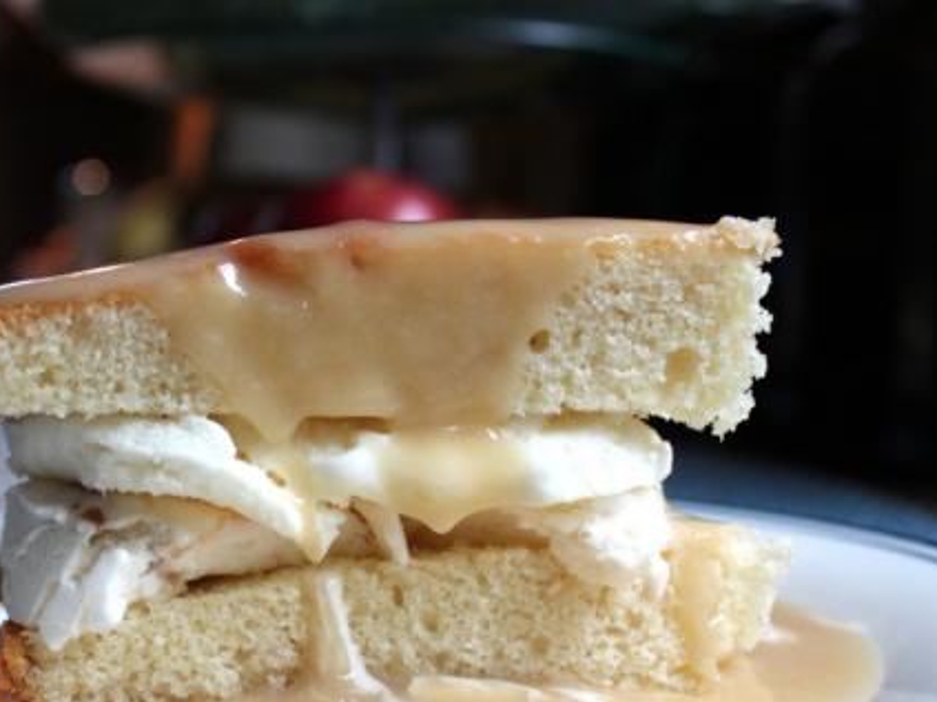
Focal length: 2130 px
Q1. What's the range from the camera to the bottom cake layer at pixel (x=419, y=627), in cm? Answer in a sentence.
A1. The bottom cake layer at pixel (x=419, y=627) is at a depth of 27 cm.

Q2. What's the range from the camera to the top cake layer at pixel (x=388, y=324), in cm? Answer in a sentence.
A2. The top cake layer at pixel (x=388, y=324) is at a depth of 26 cm.

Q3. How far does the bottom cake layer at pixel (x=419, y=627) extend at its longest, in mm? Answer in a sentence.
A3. The object referred to as the bottom cake layer at pixel (x=419, y=627) is roughly 97 mm long.

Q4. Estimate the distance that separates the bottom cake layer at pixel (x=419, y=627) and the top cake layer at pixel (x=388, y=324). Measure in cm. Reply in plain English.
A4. Straight-line distance, the bottom cake layer at pixel (x=419, y=627) to the top cake layer at pixel (x=388, y=324): 4 cm.

